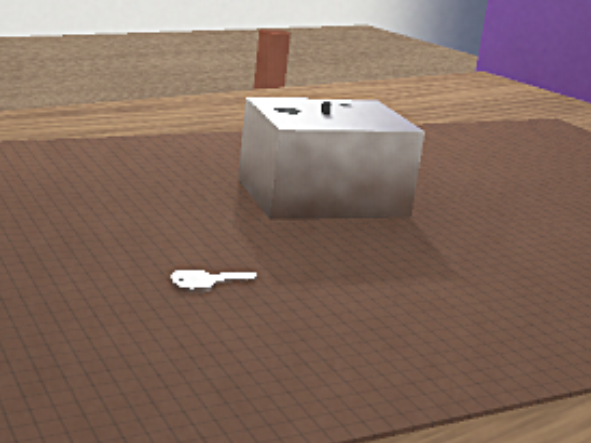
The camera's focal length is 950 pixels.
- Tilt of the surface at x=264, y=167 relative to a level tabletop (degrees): 90
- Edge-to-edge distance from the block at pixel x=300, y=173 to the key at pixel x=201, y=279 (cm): 9
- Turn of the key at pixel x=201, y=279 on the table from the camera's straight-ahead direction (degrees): 64
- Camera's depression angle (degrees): 21
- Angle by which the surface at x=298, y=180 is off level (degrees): 90
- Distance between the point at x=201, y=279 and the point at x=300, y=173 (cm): 13
